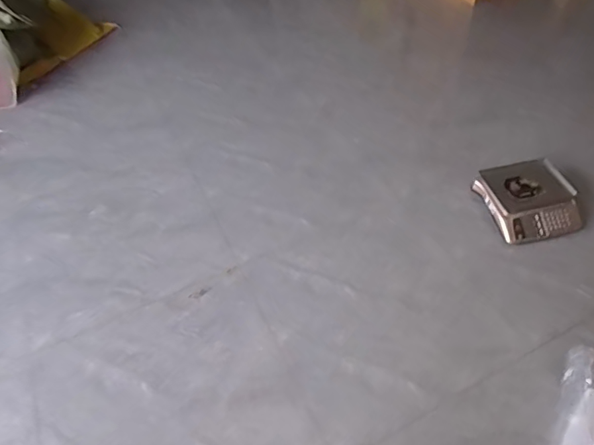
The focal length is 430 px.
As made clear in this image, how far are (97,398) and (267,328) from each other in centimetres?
58.5

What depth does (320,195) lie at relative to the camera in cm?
177.5

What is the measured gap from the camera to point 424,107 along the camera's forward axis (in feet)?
7.126

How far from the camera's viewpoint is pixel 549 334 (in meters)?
1.460

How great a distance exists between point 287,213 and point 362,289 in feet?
1.382

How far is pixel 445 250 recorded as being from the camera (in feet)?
5.477

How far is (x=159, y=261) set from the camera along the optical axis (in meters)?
1.664

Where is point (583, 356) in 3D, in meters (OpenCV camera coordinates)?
(0.808, 0.379, 1.201)

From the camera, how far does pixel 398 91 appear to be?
223.6 cm

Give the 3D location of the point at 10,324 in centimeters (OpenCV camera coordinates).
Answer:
(-105.2, 37.5, 157.0)

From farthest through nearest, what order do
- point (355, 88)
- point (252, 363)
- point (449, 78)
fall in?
point (449, 78) → point (355, 88) → point (252, 363)

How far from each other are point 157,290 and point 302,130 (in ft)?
3.119

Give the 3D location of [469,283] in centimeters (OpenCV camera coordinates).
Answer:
(64.7, 22.8, 160.0)

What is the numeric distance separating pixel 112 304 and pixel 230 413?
60.8 centimetres

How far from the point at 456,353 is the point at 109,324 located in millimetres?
1213

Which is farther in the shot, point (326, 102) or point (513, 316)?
point (326, 102)

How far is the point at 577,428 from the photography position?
1.201 meters

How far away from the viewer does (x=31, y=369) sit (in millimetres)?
1449

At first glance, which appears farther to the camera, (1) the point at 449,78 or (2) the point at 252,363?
(1) the point at 449,78

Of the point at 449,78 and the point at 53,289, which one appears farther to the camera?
the point at 449,78

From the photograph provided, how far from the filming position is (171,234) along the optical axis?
1.739m

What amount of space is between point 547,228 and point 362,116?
924 mm

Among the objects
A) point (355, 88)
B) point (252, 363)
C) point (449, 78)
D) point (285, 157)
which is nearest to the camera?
point (252, 363)
